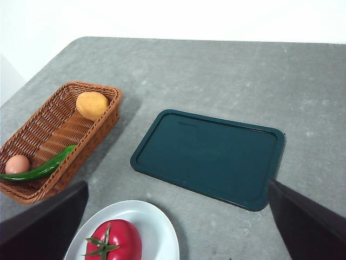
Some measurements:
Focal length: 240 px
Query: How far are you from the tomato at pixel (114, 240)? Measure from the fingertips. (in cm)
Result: 26.1
